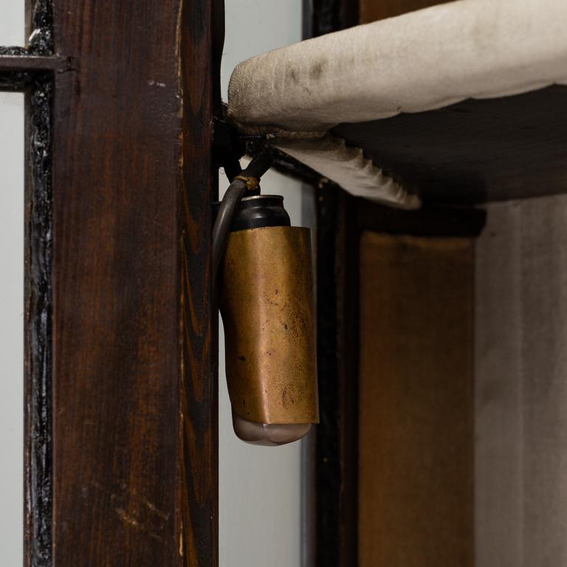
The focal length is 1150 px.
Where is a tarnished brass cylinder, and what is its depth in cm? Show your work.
Pixel: (270, 325)
Opposite edges: (264, 227), (276, 424)
Size in the image = sqrt((276 - 264)^2 + (424 - 227)^2) = 197 px
True size: about 11.5 cm
Depth = focal length * true size / size in the image = 1150 * 11.5 / 197 = 67.1 cm
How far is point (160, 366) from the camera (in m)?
0.640
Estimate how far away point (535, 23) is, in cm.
56.5
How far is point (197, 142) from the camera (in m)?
0.656
